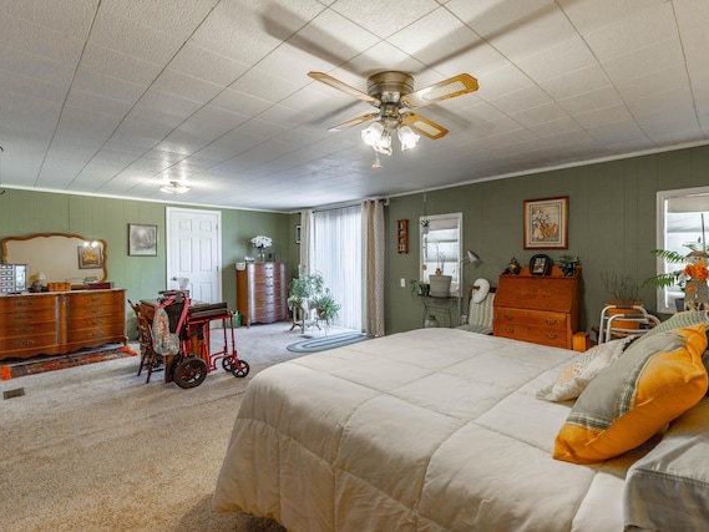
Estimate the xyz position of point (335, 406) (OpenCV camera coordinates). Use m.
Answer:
(-0.07, 0.58, 1.53)

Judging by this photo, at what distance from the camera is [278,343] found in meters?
6.05

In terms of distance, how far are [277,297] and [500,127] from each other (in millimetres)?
5937

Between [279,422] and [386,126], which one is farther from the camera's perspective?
[386,126]

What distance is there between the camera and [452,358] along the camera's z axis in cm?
215

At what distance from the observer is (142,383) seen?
13.7 ft

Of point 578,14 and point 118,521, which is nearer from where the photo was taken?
point 578,14

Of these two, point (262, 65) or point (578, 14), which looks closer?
point (578, 14)

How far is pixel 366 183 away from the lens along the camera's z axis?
5.18m

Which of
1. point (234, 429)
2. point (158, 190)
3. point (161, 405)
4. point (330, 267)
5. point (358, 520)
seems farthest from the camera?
point (330, 267)

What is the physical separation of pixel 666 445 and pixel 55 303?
6.59 meters

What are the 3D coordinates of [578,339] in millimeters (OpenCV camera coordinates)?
(2368, 775, 3825)

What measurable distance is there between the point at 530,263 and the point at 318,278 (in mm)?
3808

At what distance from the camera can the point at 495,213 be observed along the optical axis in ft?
15.8

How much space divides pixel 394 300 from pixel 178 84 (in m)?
4.58

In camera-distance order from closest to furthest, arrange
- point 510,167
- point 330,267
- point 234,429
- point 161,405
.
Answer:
point 234,429
point 161,405
point 510,167
point 330,267

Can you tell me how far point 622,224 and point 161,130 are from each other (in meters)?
4.48

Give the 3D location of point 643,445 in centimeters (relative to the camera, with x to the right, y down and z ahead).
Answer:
(87, 54, 108)

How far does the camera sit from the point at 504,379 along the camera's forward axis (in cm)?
175

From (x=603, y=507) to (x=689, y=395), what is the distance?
0.38 m

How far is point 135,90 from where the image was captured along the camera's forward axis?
2.38 meters

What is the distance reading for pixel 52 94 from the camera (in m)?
2.44

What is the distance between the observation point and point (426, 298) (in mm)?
5677
